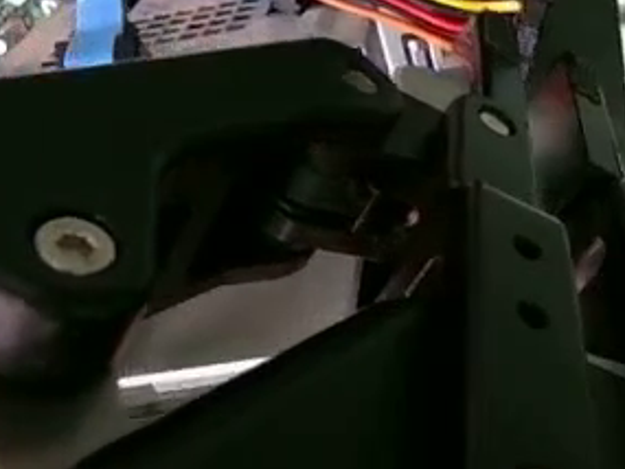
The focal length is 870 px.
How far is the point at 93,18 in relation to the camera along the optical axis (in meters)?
0.155

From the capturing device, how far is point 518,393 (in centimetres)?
7.4

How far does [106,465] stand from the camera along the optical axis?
0.218 ft

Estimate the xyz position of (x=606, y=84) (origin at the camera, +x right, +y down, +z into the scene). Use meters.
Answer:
(0.062, -0.031, 0.174)

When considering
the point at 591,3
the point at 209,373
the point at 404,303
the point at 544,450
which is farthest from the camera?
the point at 209,373

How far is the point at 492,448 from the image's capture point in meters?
0.068

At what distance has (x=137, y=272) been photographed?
7.5 centimetres

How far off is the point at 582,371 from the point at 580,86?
0.078 meters

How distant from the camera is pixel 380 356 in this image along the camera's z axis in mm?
83

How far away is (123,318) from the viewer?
7.3 centimetres

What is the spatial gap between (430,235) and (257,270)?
2.2 cm

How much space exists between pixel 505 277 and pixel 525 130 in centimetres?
4.4

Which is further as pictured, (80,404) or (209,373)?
(209,373)

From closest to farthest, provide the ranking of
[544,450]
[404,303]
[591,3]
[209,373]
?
1. [544,450]
2. [404,303]
3. [591,3]
4. [209,373]

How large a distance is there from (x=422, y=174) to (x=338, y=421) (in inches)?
1.88

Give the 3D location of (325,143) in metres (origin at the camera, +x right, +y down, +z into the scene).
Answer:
(0.002, -0.011, 0.106)

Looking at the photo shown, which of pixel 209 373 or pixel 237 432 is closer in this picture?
pixel 237 432

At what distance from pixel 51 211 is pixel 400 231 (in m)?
0.052

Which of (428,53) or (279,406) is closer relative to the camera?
(279,406)

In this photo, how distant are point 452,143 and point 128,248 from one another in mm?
52

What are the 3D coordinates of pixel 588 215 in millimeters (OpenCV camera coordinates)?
(42, -3, 127)

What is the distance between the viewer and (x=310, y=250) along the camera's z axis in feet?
0.380

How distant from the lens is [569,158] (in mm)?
139
